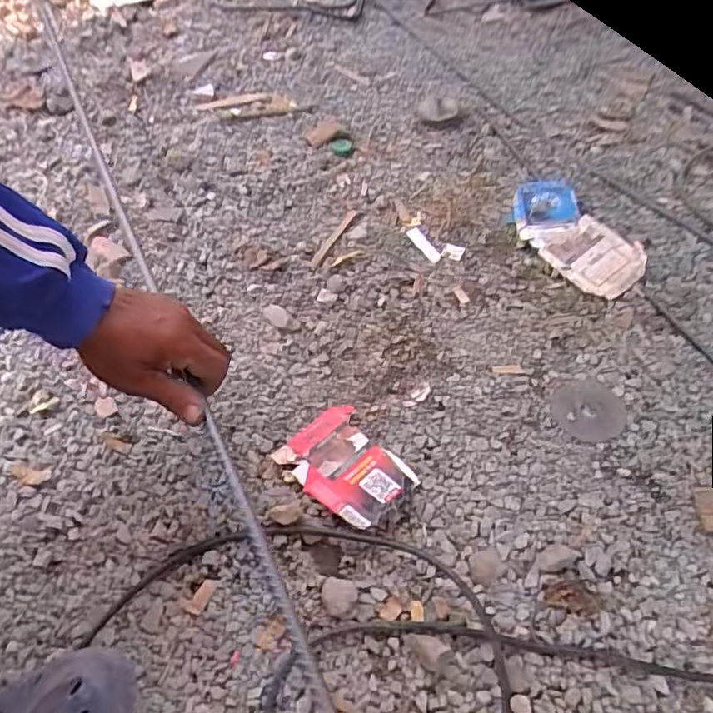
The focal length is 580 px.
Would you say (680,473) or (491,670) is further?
(680,473)

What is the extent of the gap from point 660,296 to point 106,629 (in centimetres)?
62.2

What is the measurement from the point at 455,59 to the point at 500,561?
2.825 feet

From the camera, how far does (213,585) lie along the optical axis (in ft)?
1.51

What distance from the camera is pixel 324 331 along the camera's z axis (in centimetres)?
61.7

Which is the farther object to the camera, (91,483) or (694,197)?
(694,197)

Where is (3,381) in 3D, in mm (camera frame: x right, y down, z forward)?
(-349, 25, 575)

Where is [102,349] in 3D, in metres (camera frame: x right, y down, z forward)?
(-0.179, -0.005, 0.409)

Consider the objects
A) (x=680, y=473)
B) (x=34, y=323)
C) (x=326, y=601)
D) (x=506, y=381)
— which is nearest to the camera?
(x=34, y=323)

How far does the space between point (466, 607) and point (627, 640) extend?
11.8cm

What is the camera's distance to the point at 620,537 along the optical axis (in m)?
0.47

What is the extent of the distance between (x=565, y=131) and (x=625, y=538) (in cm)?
60.9

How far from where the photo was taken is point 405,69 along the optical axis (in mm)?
981

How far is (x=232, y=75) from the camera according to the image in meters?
0.92

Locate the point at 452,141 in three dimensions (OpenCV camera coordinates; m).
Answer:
(0.138, -0.308, 0.833)

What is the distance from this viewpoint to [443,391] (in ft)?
1.86

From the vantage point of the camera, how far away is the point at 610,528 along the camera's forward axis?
1.566 feet

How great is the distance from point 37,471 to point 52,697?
210mm

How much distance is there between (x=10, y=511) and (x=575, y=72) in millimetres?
1014

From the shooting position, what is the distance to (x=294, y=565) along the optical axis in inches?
18.44

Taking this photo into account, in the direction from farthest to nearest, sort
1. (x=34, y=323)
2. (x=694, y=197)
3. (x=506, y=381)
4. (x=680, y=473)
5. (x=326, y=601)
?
1. (x=694, y=197)
2. (x=506, y=381)
3. (x=680, y=473)
4. (x=326, y=601)
5. (x=34, y=323)

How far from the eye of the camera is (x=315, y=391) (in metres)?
0.57

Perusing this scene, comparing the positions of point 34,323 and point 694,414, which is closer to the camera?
point 34,323
